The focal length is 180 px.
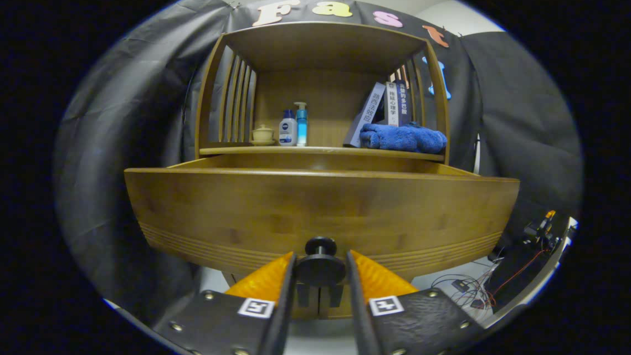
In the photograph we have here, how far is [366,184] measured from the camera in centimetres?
12.2

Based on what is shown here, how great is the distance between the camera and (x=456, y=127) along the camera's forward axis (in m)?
0.69

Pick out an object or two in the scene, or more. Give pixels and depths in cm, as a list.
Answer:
- folded blue towel (403, 138): 32.2 cm
- drawer (318, 212): 12.8 cm
- blue pump bottle (301, 124): 57.9 cm
- small lidded cup (263, 134): 56.8 cm

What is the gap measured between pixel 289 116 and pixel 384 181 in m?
0.52

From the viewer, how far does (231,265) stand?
0.14 m

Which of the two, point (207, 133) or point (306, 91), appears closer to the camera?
point (207, 133)

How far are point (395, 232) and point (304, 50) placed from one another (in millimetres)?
564

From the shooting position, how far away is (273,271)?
0.10 meters

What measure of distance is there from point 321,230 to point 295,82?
681 millimetres

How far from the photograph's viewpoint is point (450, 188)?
4.73 inches

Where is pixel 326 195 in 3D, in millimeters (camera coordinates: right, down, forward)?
(7, 15, 125)

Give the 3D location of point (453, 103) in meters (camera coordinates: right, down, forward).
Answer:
(0.705, -0.457, 0.659)

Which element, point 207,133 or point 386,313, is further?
point 207,133

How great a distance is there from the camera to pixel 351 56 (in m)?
0.43

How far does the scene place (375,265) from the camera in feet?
0.34

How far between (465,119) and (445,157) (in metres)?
0.71

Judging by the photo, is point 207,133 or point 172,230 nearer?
point 172,230

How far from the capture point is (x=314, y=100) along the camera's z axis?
0.64m
